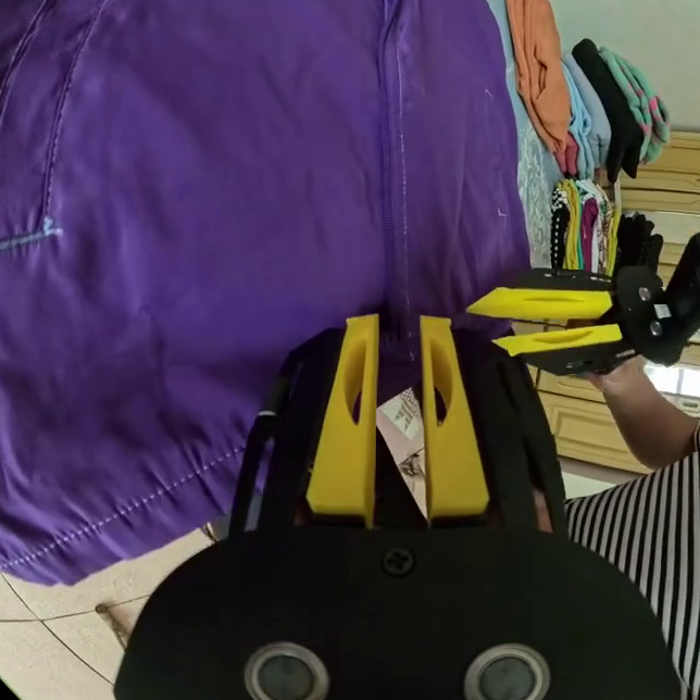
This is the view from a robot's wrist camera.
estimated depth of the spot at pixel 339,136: 5.8 inches
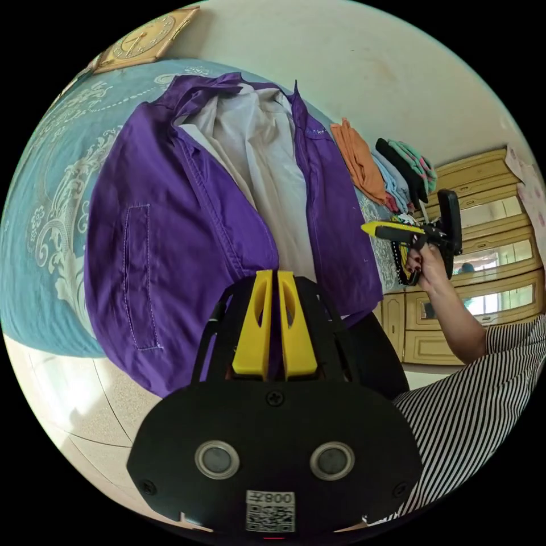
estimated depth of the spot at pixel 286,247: 10.7 inches
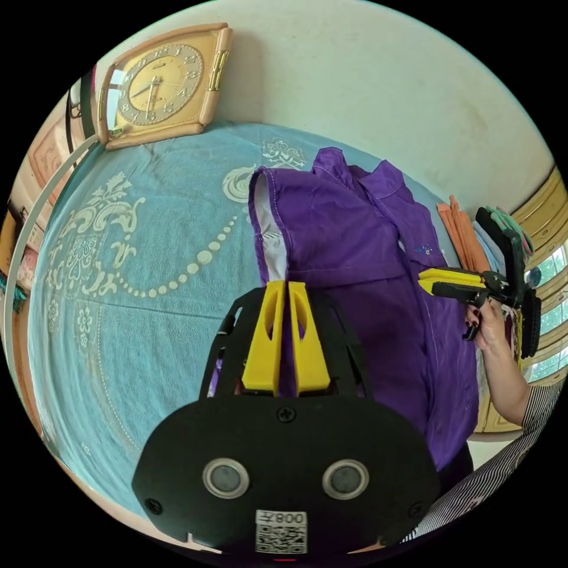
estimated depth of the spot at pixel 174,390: 5.5 inches
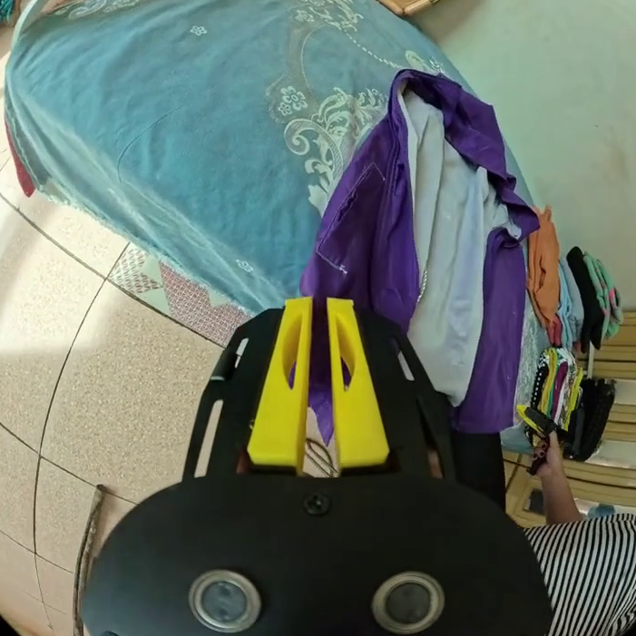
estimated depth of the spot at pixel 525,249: 27.9 inches
